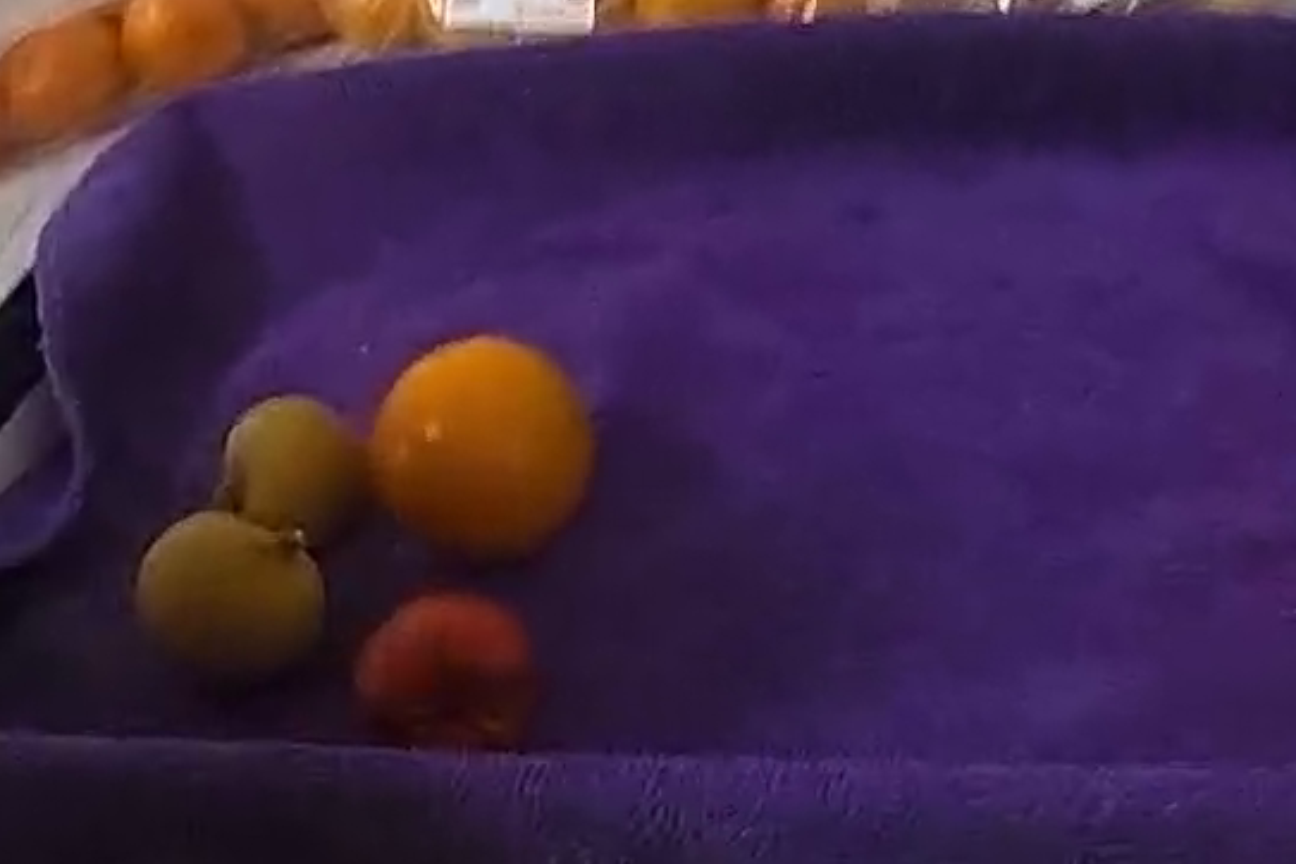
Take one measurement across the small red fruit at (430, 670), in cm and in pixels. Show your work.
True span ≈ 2.4 cm
Endpoints: (354, 670), (533, 670)
Span in the image = 533 − 354 = 179 px
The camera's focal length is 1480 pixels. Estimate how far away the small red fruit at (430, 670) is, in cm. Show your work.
Depth = focal length × true span ÷ span in the image = 1480 × 2.4 ÷ 179 = 19.8 cm
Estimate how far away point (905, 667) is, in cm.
20.1
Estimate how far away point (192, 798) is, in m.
0.17
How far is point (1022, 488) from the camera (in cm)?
22.2
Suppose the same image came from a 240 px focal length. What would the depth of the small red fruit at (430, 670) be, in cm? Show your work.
Depth = focal length × true span ÷ span in the image = 240 × 2.4 ÷ 179 = 3.2 cm
